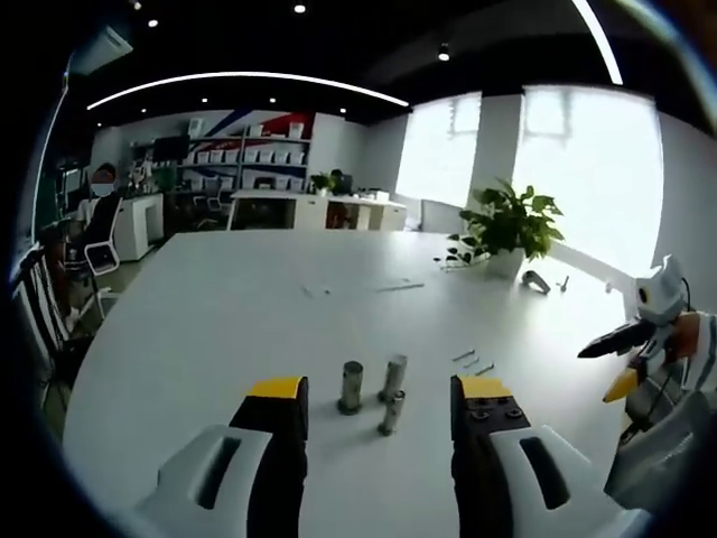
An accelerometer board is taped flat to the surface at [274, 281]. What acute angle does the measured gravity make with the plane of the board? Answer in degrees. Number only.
90
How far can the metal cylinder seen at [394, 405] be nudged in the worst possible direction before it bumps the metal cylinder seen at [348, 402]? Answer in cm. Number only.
3.2
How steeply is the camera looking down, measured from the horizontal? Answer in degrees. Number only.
20
